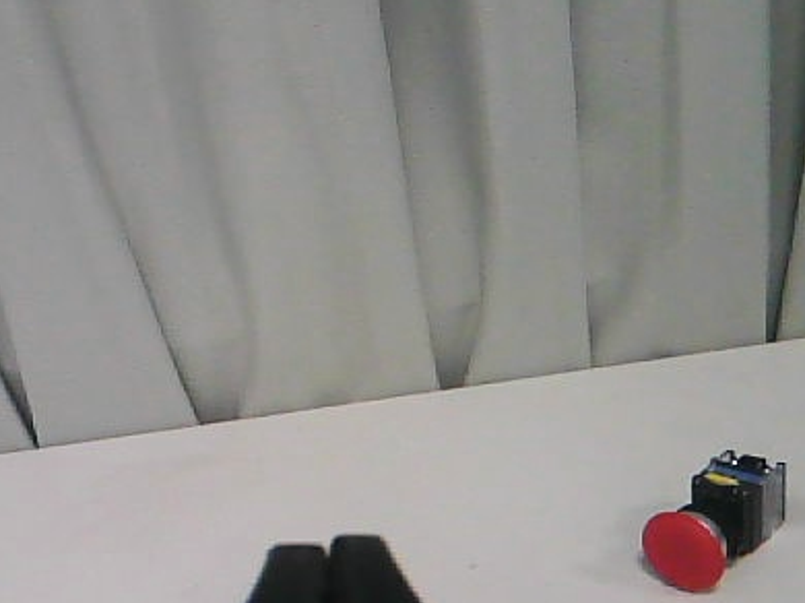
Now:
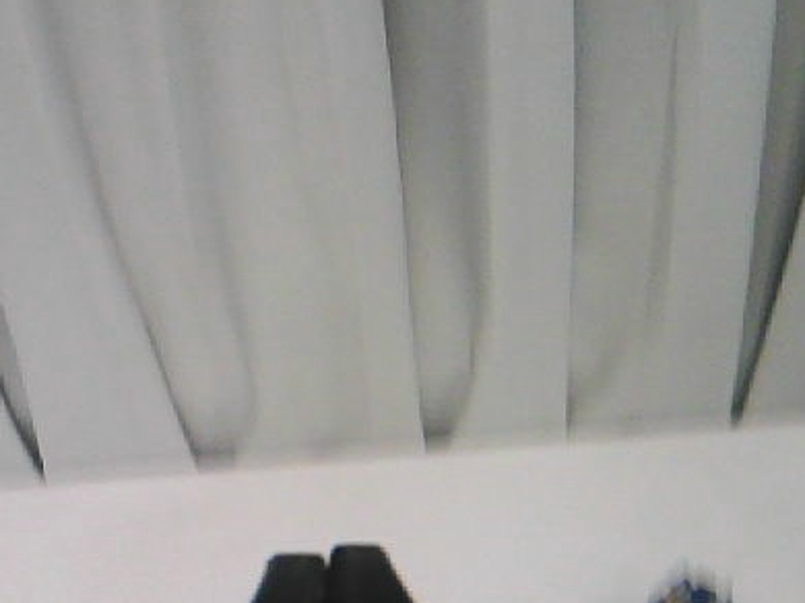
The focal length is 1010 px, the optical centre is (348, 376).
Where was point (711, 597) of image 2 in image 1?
[759, 462]
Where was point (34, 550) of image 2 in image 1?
[25, 505]
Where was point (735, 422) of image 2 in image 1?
[772, 332]
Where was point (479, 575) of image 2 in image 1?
[503, 486]
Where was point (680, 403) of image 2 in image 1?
[709, 315]
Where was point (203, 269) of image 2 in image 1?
[189, 192]
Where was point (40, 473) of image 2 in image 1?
[33, 437]
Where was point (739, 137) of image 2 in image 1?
out of view
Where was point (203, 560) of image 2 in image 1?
[204, 500]
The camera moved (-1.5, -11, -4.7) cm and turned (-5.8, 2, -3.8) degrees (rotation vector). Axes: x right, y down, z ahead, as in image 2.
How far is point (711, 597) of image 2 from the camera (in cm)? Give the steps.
In image 1: (759, 462)
Lens distortion: small
With the camera's turn undone = (759, 462) rotated by (5.8, -2, 3.8) degrees = (714, 385)
Parallax in y = 385 - 597 = -212 px
Pixels from centre = 385 - 376 = 9 px
Depth = (focal length * move down - pixels from centre * move ahead) / parallax = (1010 * (-11) - 9 * (-4.7)) / (-212) = (-11110 - (-42.3)) / (-212) = -11067.7 / (-212) = 52.2 cm
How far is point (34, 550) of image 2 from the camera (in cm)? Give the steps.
In image 1: (25, 505)
Lens distortion: small
With the camera's turn undone = (25, 505) rotated by (5.8, -2, 3.8) degrees = (-17, 380)
Parallax in y = 380 - 550 = -170 px
Pixels from centre = 380 - 376 = 4 px
Depth = (focal length * move down - pixels from centre * move ahead) / parallax = (1010 * (-11) - 4 * (-4.7)) / (-170) = (-11110 - (-18.8)) / (-170) = -11091.2 / (-170) = 65.2 cm
